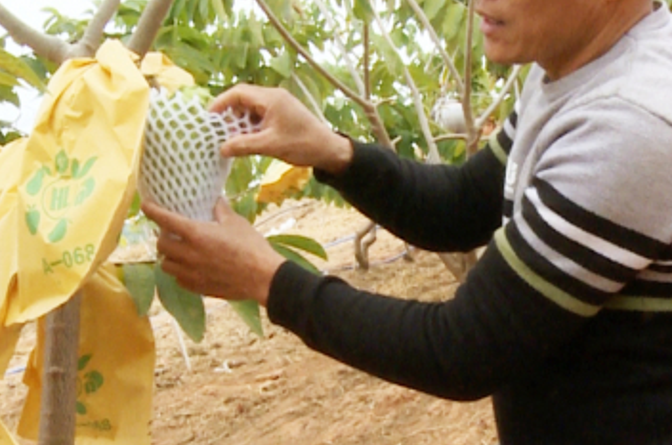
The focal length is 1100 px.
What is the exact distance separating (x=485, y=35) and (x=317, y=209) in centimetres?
1030

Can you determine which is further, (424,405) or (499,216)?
(424,405)

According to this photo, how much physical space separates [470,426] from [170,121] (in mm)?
2256

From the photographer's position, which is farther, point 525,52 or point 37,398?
point 37,398

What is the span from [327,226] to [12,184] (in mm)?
8956

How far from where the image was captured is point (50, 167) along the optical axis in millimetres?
1184

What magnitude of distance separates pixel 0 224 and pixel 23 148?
0.10 m

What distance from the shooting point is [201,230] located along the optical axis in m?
1.22

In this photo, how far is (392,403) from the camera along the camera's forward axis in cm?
386

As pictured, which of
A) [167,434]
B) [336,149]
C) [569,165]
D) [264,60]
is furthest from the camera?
[167,434]

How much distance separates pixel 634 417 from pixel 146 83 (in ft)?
2.04

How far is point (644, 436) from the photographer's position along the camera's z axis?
3.83 ft

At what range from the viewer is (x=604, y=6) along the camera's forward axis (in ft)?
3.92

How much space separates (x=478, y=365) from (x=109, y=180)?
1.38ft

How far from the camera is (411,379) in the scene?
1161 mm

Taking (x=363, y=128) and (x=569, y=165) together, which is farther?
(x=363, y=128)

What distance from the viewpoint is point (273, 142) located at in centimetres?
138

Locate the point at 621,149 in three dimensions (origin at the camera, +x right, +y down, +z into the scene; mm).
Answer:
(273, -70, 1078)

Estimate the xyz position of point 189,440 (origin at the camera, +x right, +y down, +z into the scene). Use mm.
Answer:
(-571, 851, 4274)

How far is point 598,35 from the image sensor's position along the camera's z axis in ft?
3.99

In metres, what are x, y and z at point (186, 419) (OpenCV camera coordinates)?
(-0.63, 0.82, 4.56)

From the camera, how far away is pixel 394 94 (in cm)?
495

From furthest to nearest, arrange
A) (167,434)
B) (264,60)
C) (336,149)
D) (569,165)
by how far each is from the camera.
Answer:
(167,434)
(264,60)
(336,149)
(569,165)
